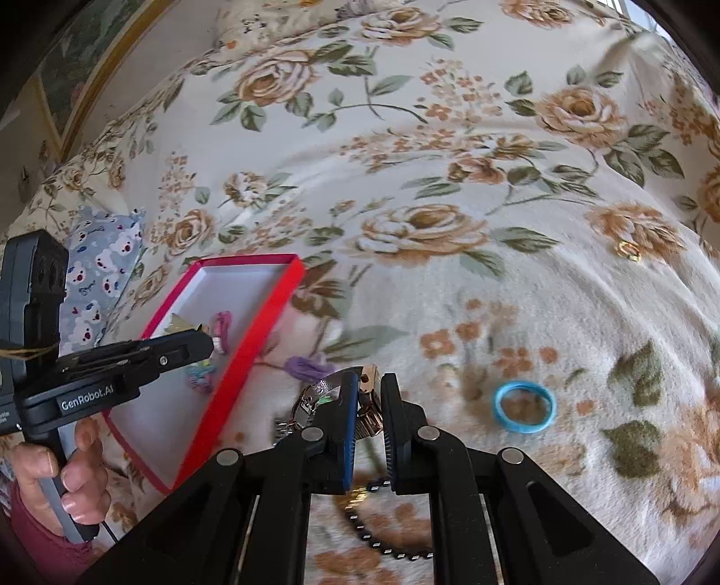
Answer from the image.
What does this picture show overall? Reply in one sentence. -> Hand-held grippers are being used to pick up small accessories and jewelry spread on a floral bed cover, next to a shallow box.
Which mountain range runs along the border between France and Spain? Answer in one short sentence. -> The Pyrenees run along the border between France and Spain.
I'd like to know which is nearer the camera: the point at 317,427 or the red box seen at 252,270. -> The point at 317,427, by the look of it.
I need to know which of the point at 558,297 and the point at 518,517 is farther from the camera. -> That's the point at 558,297.
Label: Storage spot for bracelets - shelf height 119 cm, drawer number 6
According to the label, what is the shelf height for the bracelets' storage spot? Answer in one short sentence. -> The shelf height is 119 cm.
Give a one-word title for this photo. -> Sorting
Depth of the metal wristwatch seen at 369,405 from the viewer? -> Roughly 11.1 centimetres from the viewpoint.
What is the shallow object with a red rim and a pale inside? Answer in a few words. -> An open box or tray
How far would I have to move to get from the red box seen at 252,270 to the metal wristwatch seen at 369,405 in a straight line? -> Looks like 29.8 centimetres.
